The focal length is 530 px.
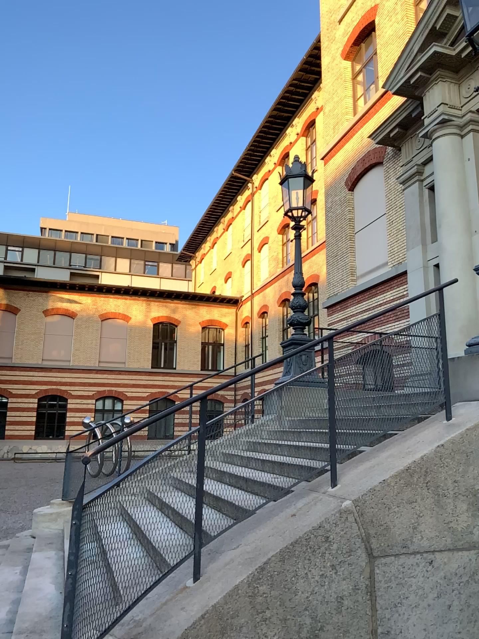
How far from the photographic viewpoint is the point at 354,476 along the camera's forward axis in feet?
11.1

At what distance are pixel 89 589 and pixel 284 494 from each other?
143cm

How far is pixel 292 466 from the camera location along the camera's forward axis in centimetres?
331

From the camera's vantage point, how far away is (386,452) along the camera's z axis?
3.58 metres

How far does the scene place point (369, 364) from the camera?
3.74 meters

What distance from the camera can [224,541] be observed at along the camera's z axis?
3143 millimetres

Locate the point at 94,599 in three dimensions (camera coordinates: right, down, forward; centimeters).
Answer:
(-64, 127, 235)

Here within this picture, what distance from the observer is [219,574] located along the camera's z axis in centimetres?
282

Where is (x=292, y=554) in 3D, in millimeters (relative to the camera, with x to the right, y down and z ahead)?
(293, 1323, 2906)

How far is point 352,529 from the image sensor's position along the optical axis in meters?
3.11

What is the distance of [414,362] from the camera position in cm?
393

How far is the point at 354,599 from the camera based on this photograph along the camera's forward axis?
3016mm

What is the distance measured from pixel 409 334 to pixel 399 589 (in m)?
1.70

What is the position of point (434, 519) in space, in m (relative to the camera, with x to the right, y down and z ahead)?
(1.23, 1.29, 3.32)
